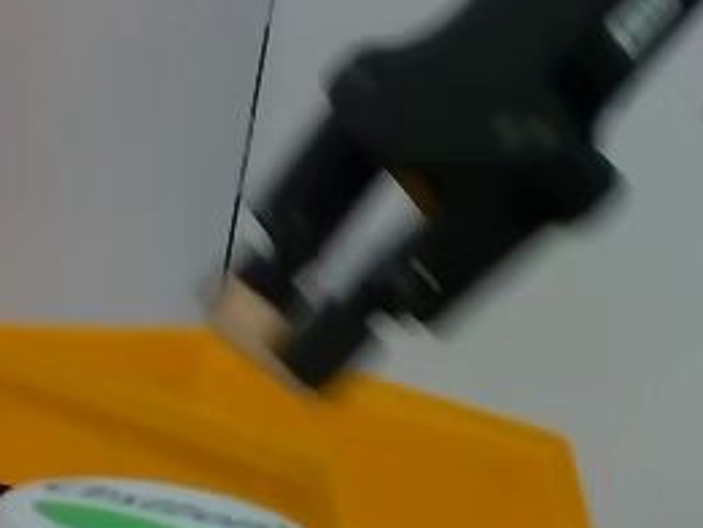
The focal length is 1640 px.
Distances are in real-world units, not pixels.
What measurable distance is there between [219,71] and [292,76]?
0.185 feet

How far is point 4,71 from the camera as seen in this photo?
0.746 meters

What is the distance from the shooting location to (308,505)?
487 mm

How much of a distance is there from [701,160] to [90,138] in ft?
1.069

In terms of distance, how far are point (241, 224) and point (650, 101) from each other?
0.256m

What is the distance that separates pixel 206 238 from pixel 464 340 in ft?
0.534

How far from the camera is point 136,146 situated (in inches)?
34.16

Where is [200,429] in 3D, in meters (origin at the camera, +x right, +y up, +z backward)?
(-0.046, -0.051, -0.498)

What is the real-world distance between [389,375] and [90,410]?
0.451 m

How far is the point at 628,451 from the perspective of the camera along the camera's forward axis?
0.905 m

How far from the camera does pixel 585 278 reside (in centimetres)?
91.5

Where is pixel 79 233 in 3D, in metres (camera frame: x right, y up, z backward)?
(-0.137, 0.015, -0.831)

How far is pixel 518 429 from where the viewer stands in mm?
617

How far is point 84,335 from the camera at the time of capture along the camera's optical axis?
0.649 m

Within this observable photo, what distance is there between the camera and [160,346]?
2.250 ft

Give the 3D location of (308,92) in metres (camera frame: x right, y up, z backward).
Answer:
(-0.025, 0.101, -0.978)

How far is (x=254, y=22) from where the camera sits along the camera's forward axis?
969mm

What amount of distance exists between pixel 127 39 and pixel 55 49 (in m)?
0.065
